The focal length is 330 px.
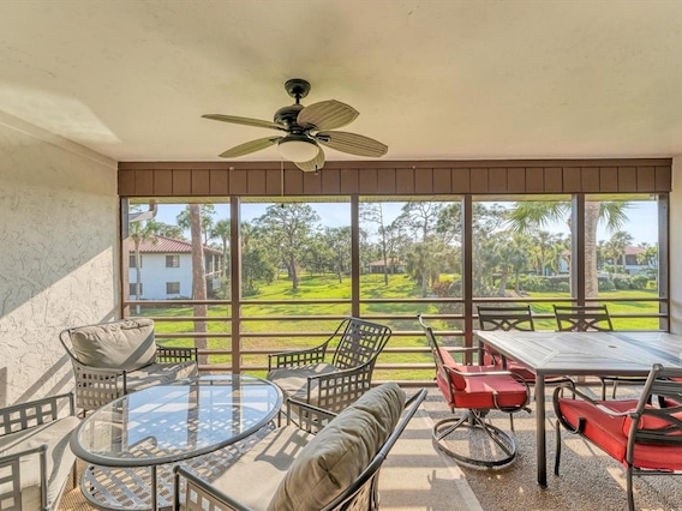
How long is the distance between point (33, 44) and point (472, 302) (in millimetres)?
4165

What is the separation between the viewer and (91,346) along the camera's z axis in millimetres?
2861

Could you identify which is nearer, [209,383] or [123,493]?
[123,493]

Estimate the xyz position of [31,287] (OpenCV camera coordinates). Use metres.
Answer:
(-2.56, 0.26, 2.84)

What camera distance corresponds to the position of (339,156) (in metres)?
3.74

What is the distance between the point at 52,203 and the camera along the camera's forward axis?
9.97 ft

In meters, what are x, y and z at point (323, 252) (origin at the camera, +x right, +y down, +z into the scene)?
(-0.21, -0.04, 4.07)

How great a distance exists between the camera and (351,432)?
44.2 inches

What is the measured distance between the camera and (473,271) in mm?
3963

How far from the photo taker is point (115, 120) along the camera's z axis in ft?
8.97

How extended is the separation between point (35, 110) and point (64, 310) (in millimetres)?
1714

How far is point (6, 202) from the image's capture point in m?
2.64

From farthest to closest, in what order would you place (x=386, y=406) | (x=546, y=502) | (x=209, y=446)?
(x=546, y=502) > (x=209, y=446) > (x=386, y=406)

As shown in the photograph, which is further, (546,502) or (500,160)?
(500,160)

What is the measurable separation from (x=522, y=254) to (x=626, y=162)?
60.2 inches

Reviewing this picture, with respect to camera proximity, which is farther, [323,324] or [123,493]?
[323,324]

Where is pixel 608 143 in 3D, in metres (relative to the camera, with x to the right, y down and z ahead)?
(2.68, -1.13, 3.28)

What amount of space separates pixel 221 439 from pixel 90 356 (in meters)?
1.82

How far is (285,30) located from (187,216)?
9.68 ft

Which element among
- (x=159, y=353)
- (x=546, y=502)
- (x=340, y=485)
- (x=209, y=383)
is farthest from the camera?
(x=159, y=353)

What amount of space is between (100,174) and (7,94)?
141 centimetres

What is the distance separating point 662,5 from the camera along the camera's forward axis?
1.43 meters

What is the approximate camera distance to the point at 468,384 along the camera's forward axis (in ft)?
8.26
